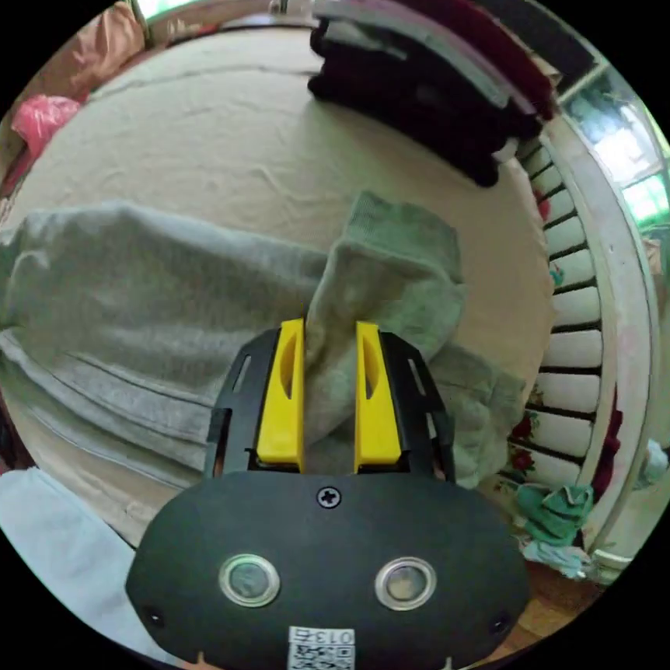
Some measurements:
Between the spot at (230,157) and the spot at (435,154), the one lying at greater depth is the spot at (435,154).
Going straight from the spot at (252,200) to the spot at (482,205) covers 0.357 metres.
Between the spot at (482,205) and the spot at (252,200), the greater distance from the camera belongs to the spot at (482,205).
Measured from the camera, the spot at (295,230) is 0.211 metres away.
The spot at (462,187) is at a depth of 0.273 metres.
